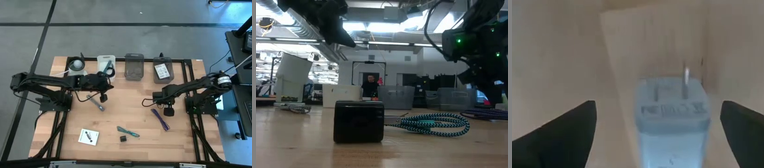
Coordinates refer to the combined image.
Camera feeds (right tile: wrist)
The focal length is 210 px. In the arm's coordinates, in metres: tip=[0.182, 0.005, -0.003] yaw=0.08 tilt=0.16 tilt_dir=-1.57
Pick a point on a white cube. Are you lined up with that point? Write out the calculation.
White cube: at (671, 134)
Where the gripper would land: (657, 116)
Gap right in the picture ≈ 0.006 m
Gap up in the picture ≈ -0.001 m
Picture right, in the arm's axes = (cos(yaw), sin(yaw)) = (cos(0.08), sin(0.08)) = (0.997, 0.080)
Picture up, in the arm's axes = (-sin(yaw), cos(yaw)) = (-0.080, 0.997)
Move = gap right * picture right + gap up * picture up = 0.006 * (0.997, 0.080) + (-0.001) * (-0.080, 0.997) = (0.006, -0.001) m
New position = tip + move = (0.182, 0.005) + (0.006, -0.001) = (0.188, 0.004) m
Distance to move = sqrt(0.006^2 + (-0.001)^2) = 0.006 m
Lined up (within 0.02 m)? 0.006 < 0.02, so yes
